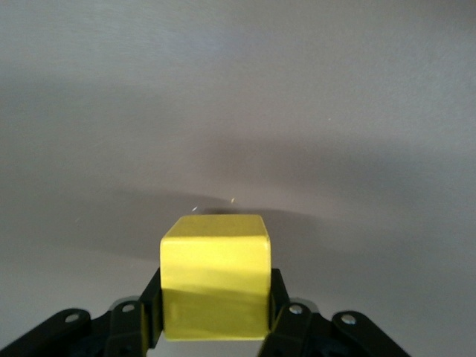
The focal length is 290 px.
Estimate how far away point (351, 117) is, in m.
0.177
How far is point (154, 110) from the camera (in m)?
0.181
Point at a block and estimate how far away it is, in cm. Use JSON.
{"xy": [216, 256], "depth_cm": 13.2}
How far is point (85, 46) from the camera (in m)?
0.172
